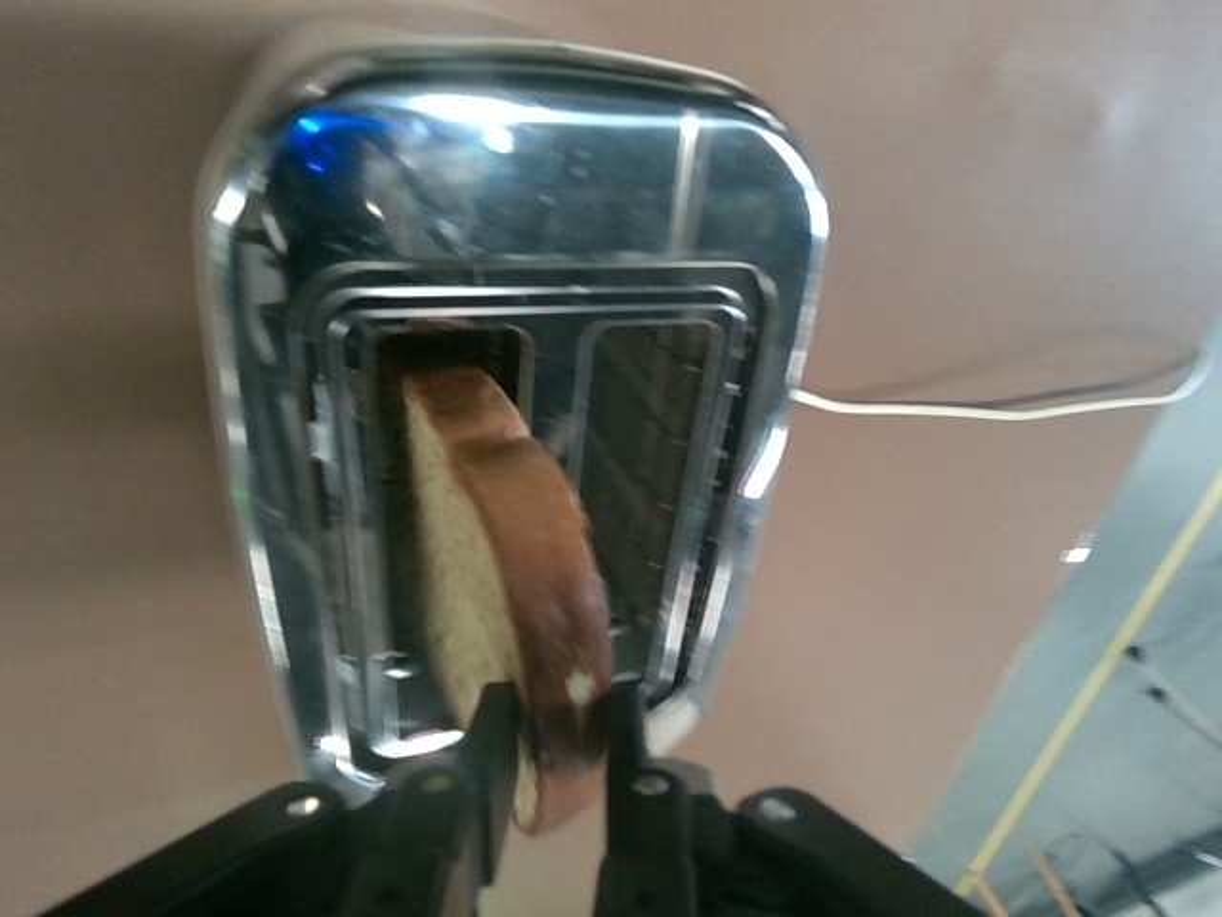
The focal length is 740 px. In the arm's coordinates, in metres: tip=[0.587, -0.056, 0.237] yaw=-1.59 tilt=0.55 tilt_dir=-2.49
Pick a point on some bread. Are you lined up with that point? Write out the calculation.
Bread: at (505, 553)
Going straight down, the gripper lands at: (567, 730)
Error right in the image ~ -0.008 m
Error up in the image ~ 0.044 m
Image right, in the arm's axes = (cos(yaw), sin(yaw)) = (cos(-1.59), sin(-1.59)) = (-0.019, -1.000)
Image up, in the arm's axes = (-sin(yaw), cos(yaw)) = (1.000, -0.019)
Move = error right * image right + error up * image up = -0.008 * (-0.019, -1.000) + 0.044 * (1.000, -0.019) = (0.044, 0.007) m
New position = tip + move = (0.587, -0.056) + (0.044, 0.007) = (0.631, -0.049) m
Length of the move = sqrt(0.044**2 + 0.007**2) = 0.045 m
Lined up (within 0.02 m)? 0.045 >= 0.02, so no
